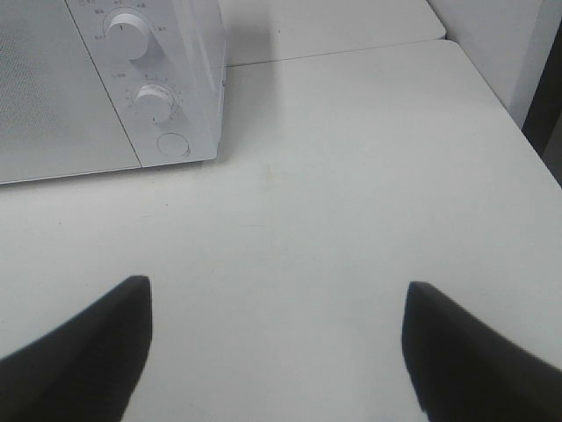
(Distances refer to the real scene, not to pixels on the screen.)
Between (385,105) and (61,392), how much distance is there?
557 millimetres

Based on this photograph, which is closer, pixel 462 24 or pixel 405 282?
pixel 405 282

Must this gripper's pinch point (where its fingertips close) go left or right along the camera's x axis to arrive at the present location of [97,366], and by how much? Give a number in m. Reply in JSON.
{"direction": "left", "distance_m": 0.035}

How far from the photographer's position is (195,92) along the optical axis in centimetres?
45.6

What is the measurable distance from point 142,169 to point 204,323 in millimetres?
239

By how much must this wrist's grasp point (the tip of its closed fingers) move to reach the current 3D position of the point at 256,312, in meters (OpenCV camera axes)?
(-0.023, 0.074, 0.273)

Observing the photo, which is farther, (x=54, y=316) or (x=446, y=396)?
(x=54, y=316)

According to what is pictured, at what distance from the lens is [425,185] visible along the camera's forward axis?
0.474 m

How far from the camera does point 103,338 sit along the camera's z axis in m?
0.086

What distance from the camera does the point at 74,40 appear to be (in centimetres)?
41.2

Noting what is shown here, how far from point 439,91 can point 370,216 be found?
23.8 cm

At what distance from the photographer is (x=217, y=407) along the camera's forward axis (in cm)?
34.3

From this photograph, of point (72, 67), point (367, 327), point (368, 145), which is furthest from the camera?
point (368, 145)

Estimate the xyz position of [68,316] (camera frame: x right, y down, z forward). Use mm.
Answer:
(-200, 113, 415)

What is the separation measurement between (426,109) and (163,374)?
1.410 feet

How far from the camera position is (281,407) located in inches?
13.23

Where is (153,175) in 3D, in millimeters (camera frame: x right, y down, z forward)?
(-158, -24, 540)

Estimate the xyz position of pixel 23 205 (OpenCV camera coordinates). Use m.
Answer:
(-0.310, 0.012, 0.531)

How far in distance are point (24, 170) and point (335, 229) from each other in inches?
14.47

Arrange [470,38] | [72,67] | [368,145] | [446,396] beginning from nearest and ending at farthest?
[446,396]
[72,67]
[368,145]
[470,38]

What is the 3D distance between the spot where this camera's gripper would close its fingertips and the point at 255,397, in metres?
0.257

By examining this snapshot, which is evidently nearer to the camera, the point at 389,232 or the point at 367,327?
the point at 367,327

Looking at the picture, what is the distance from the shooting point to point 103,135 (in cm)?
49.0

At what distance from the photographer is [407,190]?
47.2cm

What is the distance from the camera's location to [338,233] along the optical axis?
0.443m

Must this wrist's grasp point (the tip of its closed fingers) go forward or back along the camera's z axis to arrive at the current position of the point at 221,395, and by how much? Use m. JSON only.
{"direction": "forward", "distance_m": 0.228}

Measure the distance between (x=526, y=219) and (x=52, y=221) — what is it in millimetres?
503
